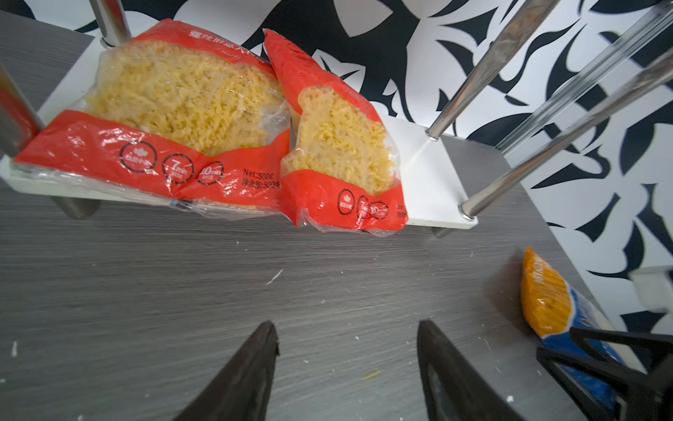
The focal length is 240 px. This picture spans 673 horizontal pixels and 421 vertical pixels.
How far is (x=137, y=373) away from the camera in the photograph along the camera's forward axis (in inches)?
7.22

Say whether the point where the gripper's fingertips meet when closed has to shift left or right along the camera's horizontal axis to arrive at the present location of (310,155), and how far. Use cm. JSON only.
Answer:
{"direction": "left", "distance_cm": 2.8}

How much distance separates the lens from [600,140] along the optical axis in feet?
1.903

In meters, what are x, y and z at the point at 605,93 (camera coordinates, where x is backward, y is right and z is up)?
(-0.580, 0.652, 0.254)

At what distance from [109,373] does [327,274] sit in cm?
19.8

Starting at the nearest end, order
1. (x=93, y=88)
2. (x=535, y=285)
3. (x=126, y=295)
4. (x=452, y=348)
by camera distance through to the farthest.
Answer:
(x=452, y=348), (x=93, y=88), (x=126, y=295), (x=535, y=285)

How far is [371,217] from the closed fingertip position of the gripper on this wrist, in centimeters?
15.0

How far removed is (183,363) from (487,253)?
47.6 cm

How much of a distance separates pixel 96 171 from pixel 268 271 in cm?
16.3

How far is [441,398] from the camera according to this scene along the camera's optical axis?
7.8cm

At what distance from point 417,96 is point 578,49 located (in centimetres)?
38.9

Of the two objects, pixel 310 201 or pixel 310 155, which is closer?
pixel 310 201

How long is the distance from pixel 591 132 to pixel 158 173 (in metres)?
0.890

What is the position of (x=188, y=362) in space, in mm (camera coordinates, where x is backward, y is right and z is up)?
(-198, -130, -127)

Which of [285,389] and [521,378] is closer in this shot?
[285,389]

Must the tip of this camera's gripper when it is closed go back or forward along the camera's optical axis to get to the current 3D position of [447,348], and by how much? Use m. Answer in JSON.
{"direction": "back", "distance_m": 0.020}

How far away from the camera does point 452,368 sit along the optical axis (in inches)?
2.74

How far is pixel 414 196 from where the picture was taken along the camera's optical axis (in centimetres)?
33.7

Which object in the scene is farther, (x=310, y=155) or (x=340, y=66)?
(x=340, y=66)

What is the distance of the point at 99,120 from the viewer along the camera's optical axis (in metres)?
0.166

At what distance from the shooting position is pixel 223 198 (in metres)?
0.196

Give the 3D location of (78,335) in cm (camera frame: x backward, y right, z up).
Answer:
(-18.1, -20.4, -9.6)

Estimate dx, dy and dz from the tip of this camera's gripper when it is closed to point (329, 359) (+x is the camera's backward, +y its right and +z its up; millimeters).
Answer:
(-149, -14, -102)

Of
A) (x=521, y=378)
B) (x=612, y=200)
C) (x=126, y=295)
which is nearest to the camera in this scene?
(x=126, y=295)

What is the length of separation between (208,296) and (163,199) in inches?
3.81

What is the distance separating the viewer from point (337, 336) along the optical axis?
0.259 metres

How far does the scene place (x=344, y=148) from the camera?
24.6 centimetres
